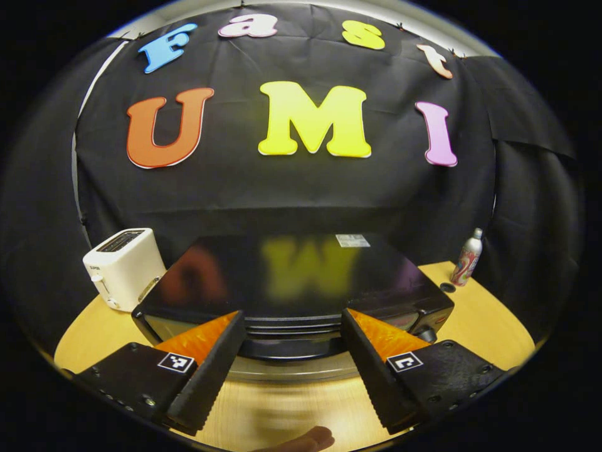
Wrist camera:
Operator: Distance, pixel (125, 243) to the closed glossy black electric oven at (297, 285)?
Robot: 42.5 cm
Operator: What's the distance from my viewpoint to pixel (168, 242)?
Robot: 56.9 cm
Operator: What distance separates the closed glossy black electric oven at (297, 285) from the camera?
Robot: 19.5 cm
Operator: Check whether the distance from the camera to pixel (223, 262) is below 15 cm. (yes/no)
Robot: no
